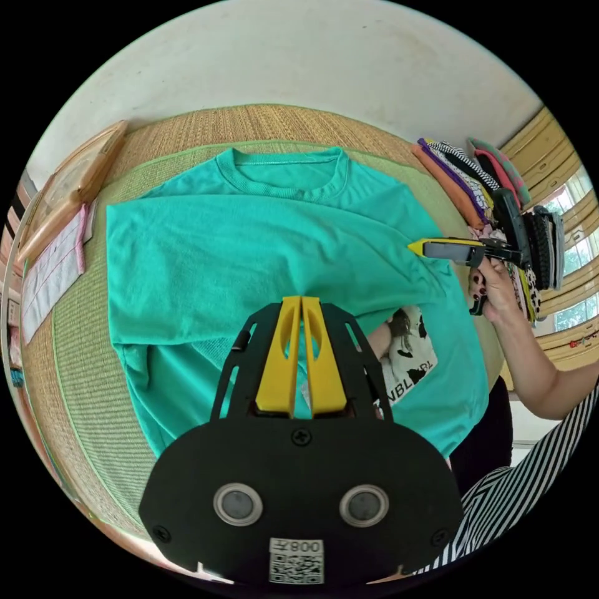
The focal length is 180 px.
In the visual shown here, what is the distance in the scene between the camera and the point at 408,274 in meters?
0.332

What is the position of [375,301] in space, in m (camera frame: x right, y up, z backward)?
(0.134, 0.004, -0.297)

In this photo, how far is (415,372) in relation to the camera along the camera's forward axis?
0.982 ft

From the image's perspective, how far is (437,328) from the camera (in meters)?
0.343

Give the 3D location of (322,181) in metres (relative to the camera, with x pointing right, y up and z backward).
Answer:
(0.050, 0.286, -0.353)

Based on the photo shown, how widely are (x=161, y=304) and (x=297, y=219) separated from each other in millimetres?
256

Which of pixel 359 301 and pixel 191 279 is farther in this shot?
pixel 359 301

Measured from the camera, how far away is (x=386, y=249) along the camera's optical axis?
323 millimetres

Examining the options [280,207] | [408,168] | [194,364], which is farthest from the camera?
[408,168]

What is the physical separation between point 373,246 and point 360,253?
0.040 m

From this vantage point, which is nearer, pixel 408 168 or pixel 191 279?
pixel 191 279

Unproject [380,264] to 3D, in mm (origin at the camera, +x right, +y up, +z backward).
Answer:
(152, 74, -309)

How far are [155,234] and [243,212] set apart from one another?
162 millimetres

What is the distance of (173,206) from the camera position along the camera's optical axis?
0.787ft

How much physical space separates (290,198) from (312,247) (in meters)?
0.127

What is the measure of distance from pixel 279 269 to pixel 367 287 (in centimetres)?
15.3

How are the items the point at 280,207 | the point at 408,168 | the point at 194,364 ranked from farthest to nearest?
the point at 408,168
the point at 280,207
the point at 194,364

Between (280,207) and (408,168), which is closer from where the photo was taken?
(280,207)

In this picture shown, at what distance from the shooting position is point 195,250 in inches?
9.25

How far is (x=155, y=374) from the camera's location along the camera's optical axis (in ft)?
0.622

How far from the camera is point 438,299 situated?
365 millimetres

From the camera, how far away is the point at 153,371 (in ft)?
0.623

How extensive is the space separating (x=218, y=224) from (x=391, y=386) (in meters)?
0.417
